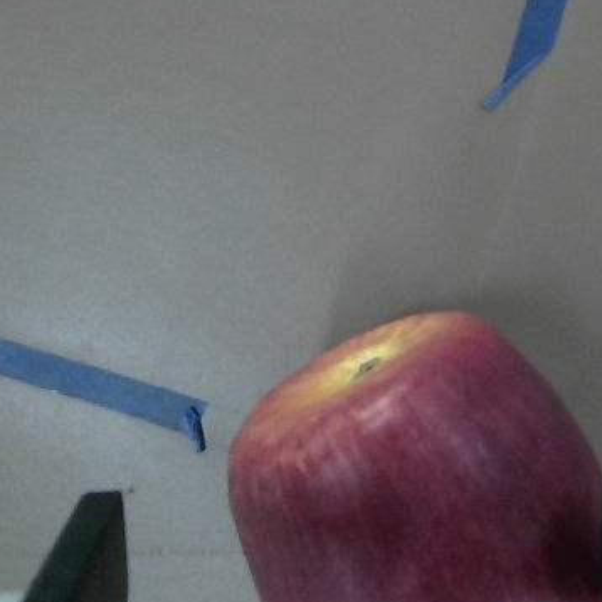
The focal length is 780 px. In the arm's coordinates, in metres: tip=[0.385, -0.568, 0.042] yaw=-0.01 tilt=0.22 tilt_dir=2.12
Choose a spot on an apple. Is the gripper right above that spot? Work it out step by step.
Apple: at (417, 483)
Going straight down, the gripper lands at: (356, 505)
Error right in the image ≈ 0.012 m
Error up in the image ≈ 0.006 m
Image right, in the arm's axes = (cos(yaw), sin(yaw)) = (cos(-0.01), sin(-0.01)) = (1.000, -0.010)
Image up, in the arm's axes = (-sin(yaw), cos(yaw)) = (0.010, 1.000)
Move = error right × image right + error up × image up = 0.012 × (1.000, -0.010) + 0.006 × (0.010, 1.000) = (0.012, 0.006) m
Target = tip + move = (0.385, -0.568) + (0.012, 0.006) = (0.397, -0.562) m
Distance to move = √(0.012² + 0.006²) = 0.013 m
Lined up (within 0.02 m)? 0.013 < 0.02, so yes
